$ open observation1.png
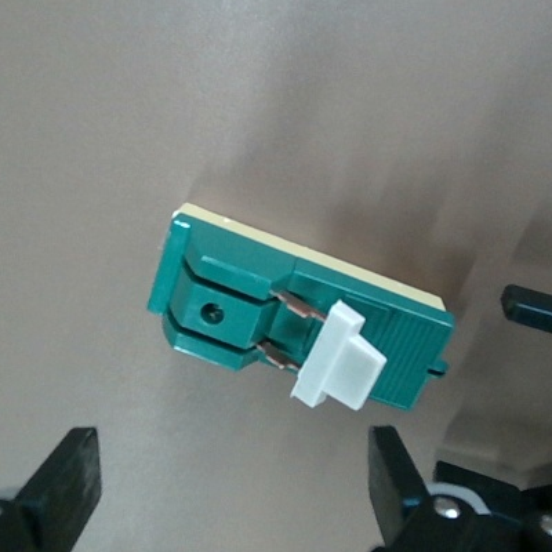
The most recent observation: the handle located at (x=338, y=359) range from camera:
18.6 cm
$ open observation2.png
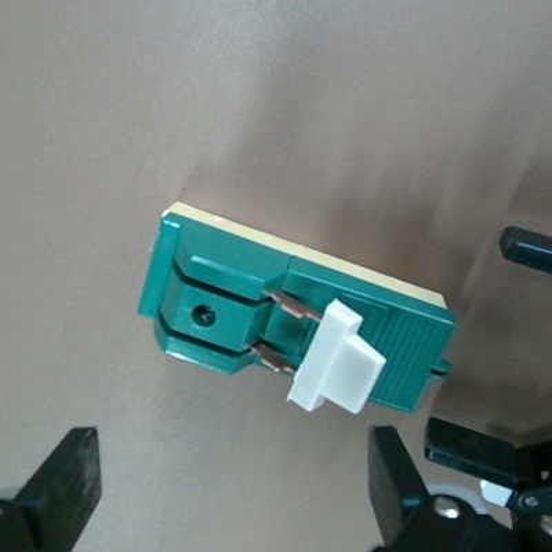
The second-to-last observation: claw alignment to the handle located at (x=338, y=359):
3.5 cm right, 2.1 cm up
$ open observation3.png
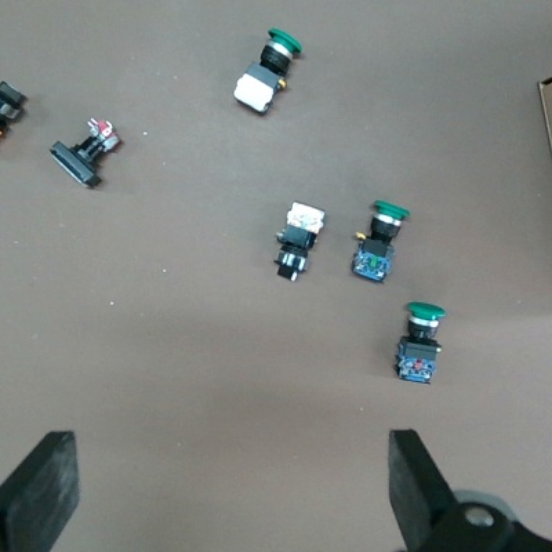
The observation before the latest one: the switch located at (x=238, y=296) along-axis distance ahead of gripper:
2.7 cm
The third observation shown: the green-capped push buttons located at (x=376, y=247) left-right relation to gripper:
right
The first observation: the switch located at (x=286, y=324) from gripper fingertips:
5.8 cm
